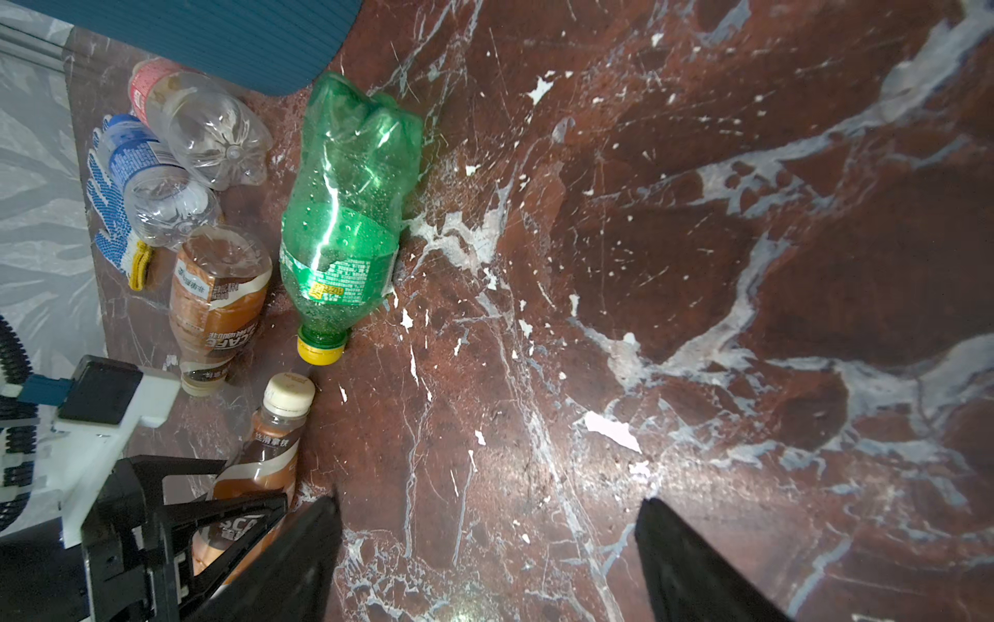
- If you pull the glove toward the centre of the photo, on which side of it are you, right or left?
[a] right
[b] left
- [a] right
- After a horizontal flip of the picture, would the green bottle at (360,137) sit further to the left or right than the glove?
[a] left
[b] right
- [a] left
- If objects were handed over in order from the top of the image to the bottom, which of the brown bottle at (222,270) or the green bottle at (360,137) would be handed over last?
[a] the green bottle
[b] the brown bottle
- [b] the brown bottle
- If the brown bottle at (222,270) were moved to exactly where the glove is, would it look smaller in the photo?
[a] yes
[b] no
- [a] yes
